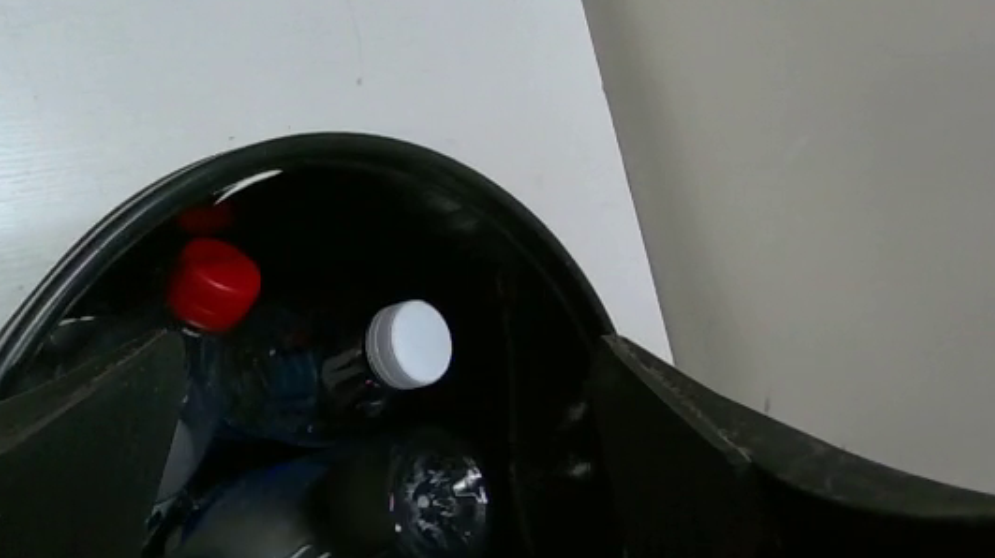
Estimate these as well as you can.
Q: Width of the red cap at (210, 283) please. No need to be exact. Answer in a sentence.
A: The red cap at (210, 283) is approximately 3 centimeters in width.
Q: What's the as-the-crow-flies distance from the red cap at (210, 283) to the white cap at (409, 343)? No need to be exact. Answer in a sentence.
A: The real-world distance between the red cap at (210, 283) and the white cap at (409, 343) is approximately 7 centimeters.
